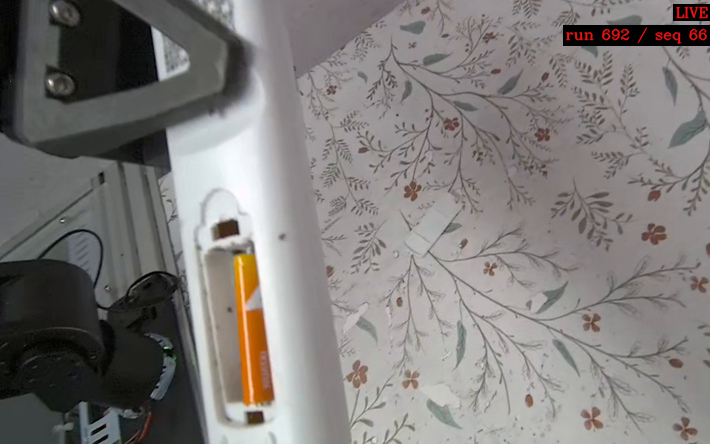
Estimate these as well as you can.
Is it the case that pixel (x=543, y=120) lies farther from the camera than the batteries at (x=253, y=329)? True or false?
True.
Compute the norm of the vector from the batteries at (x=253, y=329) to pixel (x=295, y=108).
Around 6.7 cm.
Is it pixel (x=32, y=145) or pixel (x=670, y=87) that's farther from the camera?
Pixel (x=670, y=87).
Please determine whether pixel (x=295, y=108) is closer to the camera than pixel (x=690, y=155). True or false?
True.
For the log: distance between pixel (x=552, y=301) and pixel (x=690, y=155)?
Around 15.4 cm.
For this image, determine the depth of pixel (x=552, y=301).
Around 31.7 cm.
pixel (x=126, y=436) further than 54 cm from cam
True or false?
False.
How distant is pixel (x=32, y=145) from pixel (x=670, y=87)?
Around 42.1 cm.
